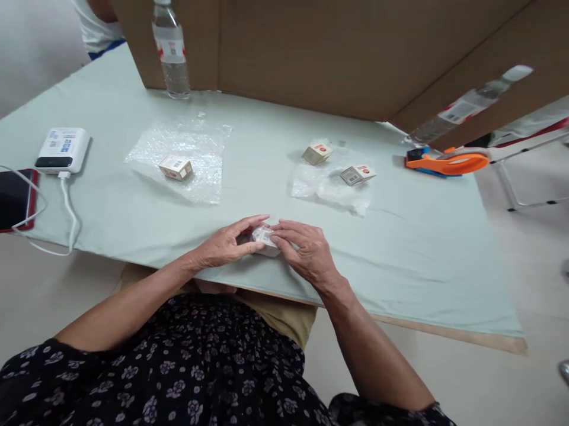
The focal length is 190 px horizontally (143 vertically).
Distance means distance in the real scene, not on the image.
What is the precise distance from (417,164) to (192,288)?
2.412 ft

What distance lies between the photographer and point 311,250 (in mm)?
280

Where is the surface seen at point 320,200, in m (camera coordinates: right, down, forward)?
(0.076, -0.039, 0.460)

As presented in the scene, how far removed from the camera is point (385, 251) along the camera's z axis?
457mm

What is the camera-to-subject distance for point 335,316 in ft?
0.952

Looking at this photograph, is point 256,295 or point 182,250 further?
point 256,295

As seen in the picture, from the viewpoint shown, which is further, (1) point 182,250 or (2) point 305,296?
(2) point 305,296

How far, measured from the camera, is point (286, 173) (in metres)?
0.467

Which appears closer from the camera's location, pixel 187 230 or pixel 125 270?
pixel 187 230

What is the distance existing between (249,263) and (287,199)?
0.199 metres

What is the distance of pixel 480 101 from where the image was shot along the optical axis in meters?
0.534

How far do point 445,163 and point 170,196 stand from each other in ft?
2.283

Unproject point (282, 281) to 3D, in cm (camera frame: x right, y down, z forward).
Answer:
(-0.7, 16.5, 34.5)

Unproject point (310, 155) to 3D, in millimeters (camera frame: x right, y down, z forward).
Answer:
(57, -188, 491)

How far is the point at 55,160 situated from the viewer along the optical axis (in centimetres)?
26.5

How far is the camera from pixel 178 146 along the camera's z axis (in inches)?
15.70

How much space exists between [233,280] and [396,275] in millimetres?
323

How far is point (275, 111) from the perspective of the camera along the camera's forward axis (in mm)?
570

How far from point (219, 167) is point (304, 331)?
49.5 centimetres

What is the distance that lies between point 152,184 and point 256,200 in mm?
227

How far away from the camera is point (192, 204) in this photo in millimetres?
346
